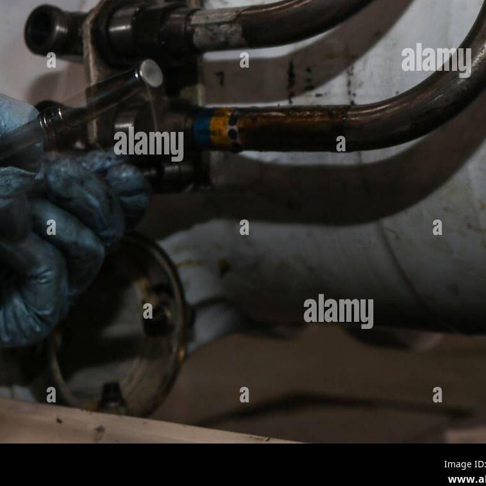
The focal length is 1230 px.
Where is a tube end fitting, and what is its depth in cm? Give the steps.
Location: (53, 31)
Edges: (24, 27), (81, 35)
Size in pixels = √((81 − 24)² + (35 − 27)²) = 58 px
True size ≈ 2.7 cm
Depth = focal length × true size ÷ size in pixels = 1230 × 2.7 ÷ 58 = 57.3 cm
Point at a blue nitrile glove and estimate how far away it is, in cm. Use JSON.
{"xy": [18, 268], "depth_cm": 57.2}
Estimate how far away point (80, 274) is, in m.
0.593
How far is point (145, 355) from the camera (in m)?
0.648
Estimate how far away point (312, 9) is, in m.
0.519
